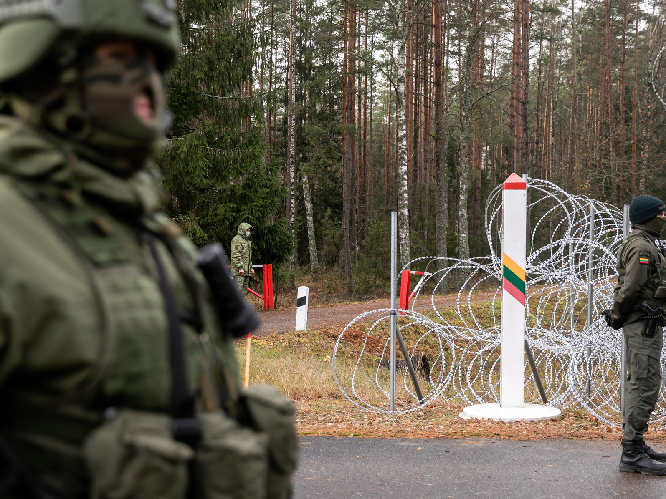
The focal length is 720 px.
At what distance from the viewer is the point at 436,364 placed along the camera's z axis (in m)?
14.8

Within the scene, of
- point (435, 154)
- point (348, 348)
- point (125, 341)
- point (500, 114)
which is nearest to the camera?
point (125, 341)

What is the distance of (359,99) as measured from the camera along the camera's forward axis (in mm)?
36136

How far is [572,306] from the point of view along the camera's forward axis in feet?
29.3

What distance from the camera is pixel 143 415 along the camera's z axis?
1.38 metres

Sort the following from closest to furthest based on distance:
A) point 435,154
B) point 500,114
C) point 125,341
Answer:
point 125,341, point 435,154, point 500,114

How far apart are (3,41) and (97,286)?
548mm

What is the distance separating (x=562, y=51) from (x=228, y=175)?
120ft

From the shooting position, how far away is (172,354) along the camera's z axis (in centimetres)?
145

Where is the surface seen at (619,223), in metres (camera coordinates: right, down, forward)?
(3.61, -0.32, 9.03)

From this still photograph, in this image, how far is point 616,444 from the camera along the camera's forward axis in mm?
6633

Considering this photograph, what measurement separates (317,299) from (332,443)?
1650 centimetres

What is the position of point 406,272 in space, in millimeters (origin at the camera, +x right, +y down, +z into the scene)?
(1121, 356, 10972)

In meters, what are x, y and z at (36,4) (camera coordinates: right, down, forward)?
(-0.60, -0.49, 1.45)

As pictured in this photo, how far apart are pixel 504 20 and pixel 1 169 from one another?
31158 mm

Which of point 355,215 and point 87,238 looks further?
point 355,215

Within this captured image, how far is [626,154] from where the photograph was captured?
37342 mm

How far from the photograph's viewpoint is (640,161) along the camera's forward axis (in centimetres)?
3453

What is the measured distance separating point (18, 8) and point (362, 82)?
40967 millimetres

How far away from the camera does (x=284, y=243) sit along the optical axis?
20.5 metres

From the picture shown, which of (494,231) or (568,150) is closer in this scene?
(494,231)

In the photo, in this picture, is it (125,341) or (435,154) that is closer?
(125,341)

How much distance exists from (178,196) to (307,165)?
1372 cm
